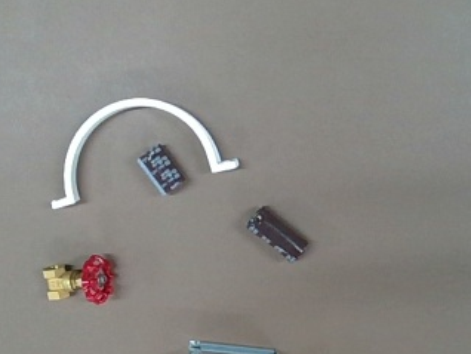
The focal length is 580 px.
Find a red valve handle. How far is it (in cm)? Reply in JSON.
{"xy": [98, 268], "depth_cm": 60.3}
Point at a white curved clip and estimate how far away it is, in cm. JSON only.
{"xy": [219, 165], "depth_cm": 58.3}
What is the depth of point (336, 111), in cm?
59.1
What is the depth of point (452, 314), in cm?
62.6
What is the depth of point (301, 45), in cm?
58.0
